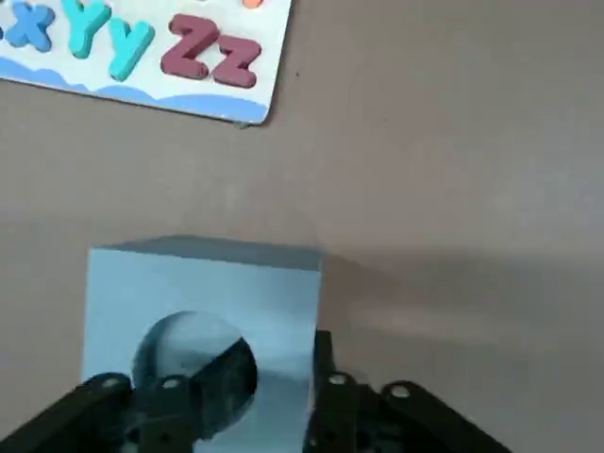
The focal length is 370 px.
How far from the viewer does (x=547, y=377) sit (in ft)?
0.685

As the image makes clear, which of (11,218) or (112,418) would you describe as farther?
(11,218)

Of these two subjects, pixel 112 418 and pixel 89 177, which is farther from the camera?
pixel 89 177

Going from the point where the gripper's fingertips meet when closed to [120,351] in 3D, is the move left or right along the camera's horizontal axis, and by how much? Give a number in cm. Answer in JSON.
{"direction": "left", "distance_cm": 6.2}

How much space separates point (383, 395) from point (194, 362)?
0.081m

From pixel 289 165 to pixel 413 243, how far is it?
3.34 inches

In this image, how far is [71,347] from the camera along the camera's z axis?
22.6 cm

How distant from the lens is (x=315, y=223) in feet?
0.702

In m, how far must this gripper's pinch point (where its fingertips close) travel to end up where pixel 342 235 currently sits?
0.081

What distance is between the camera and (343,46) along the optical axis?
0.209m

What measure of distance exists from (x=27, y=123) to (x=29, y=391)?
0.167 meters

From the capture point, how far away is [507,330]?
0.209 m

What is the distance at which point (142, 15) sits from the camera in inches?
8.28

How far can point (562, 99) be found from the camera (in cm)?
20.3

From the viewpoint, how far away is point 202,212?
0.714 ft

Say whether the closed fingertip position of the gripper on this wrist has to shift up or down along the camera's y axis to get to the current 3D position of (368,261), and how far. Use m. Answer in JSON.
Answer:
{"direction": "up", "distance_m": 0.033}

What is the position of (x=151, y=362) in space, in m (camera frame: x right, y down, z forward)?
(-0.062, 0.053, 0.148)

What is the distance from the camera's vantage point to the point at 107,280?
137 millimetres

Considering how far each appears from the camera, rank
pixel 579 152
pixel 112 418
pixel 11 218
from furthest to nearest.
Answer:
pixel 11 218 → pixel 579 152 → pixel 112 418

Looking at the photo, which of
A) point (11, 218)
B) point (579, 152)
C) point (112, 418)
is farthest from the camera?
point (11, 218)

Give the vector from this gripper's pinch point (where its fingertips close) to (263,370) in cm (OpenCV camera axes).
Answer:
(-0.7, 0.1, -2.0)

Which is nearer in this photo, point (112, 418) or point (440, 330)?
point (112, 418)

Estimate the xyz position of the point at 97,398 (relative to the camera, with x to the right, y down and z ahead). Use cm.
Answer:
(-5.5, 4.5, 9.7)

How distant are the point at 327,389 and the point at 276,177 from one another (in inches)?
5.35

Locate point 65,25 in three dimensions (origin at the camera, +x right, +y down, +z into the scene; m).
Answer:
(-0.141, -0.122, 0.215)

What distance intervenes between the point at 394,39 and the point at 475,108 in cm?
6.0
